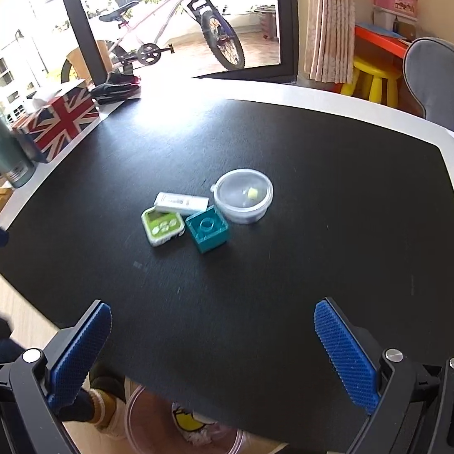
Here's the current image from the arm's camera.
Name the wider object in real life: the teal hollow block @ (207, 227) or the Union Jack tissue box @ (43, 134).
The Union Jack tissue box.
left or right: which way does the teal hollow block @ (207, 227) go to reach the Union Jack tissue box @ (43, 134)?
Left.
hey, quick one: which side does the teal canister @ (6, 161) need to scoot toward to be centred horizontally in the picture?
Right.
